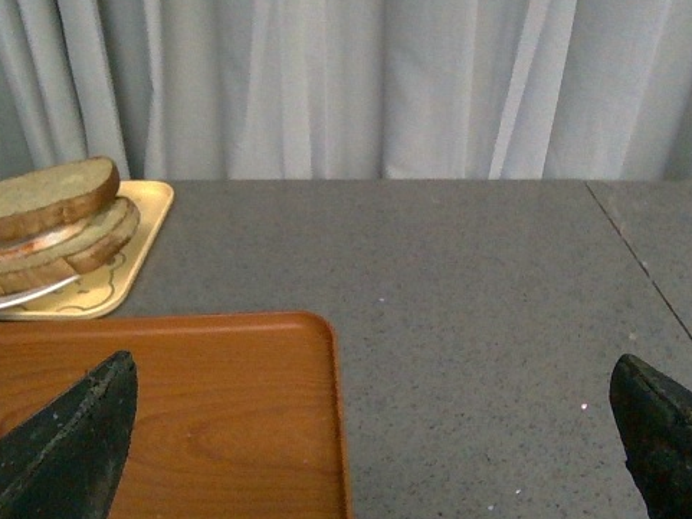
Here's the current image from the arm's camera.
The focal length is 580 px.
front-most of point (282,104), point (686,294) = point (686,294)
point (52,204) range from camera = 45.3 cm
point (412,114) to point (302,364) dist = 31.6 cm
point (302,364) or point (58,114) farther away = point (58,114)
